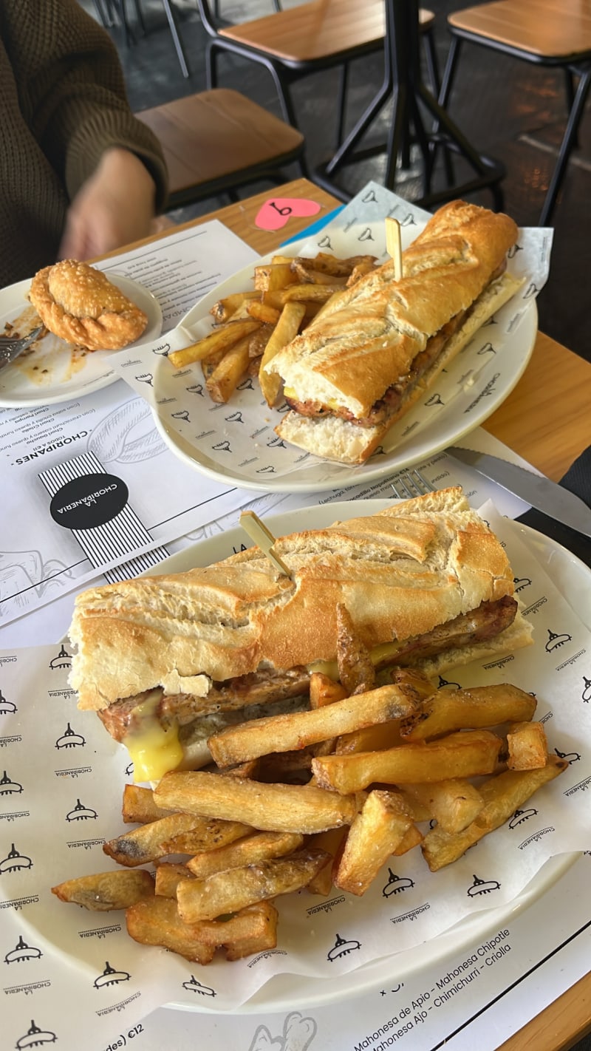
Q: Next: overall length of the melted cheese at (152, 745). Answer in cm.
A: In real life, the melted cheese at (152, 745) is about 3.7 cm long.
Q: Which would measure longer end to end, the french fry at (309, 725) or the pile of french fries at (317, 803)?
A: Regardless of how they appear in the image, the bigger of the french fry at (309, 725) and the pile of french fries at (317, 803) is the pile of french fries.
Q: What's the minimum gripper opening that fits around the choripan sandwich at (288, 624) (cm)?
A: The breadth of the choripan sandwich at (288, 624) is about 7.5 cm.
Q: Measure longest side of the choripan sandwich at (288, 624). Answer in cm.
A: The physical length of the choripan sandwich at (288, 624) comes to roughly 20.7 cm.
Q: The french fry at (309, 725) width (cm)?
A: The estimated width of the french fry at (309, 725) is 1.3 cm.
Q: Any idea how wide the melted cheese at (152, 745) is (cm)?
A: The real-world width of the melted cheese at (152, 745) is close to 2.5 cm.
